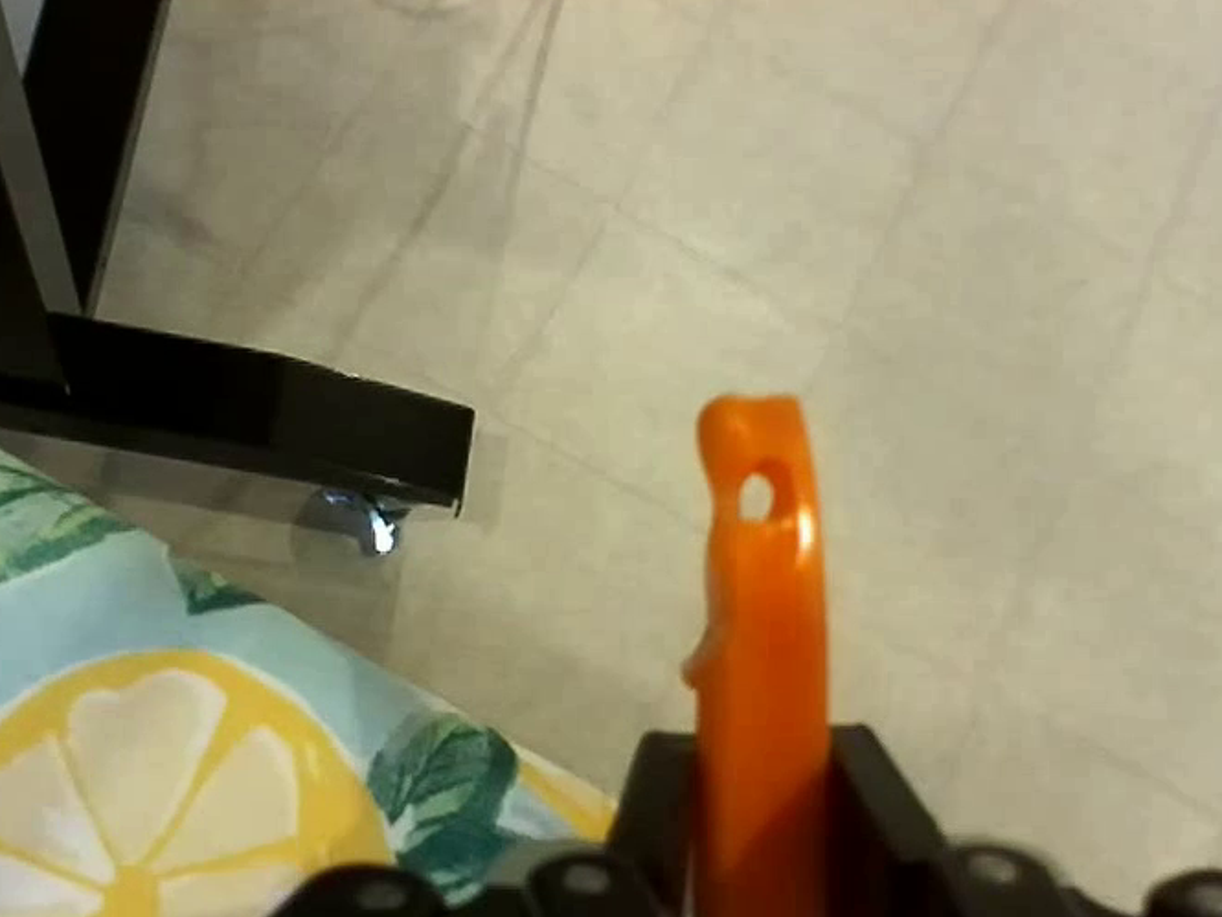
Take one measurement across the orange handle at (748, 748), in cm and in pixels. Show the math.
Actual size ≈ 1.5 cm
Opposite edges: (699, 750), (829, 747)
Size in pixels = √((829 − 699)² + (750 − 747)²) = 130 px
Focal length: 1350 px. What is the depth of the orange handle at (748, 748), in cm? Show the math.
Depth = focal length × actual size ÷ size in pixels = 1350 × 1.5 ÷ 130 = 15.6 cm
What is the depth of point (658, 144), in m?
1.209
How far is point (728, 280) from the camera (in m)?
1.176
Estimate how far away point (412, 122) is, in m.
1.180
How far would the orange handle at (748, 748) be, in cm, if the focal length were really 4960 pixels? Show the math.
Depth = focal length × actual size ÷ size in pixels = 4960 × 1.5 ÷ 130 = 57.2 cm
